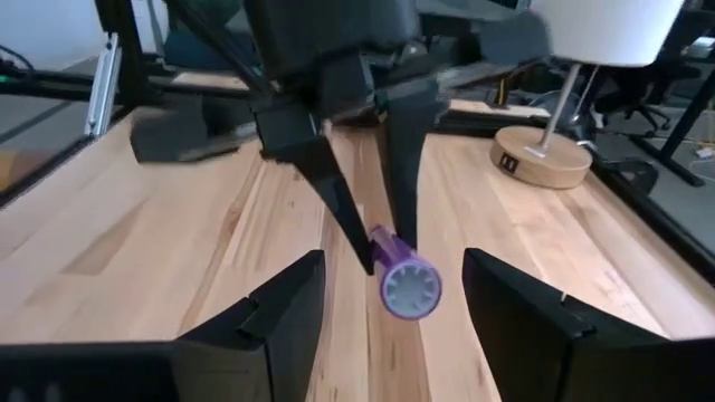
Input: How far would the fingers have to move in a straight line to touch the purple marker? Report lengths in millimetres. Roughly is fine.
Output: 7 millimeters
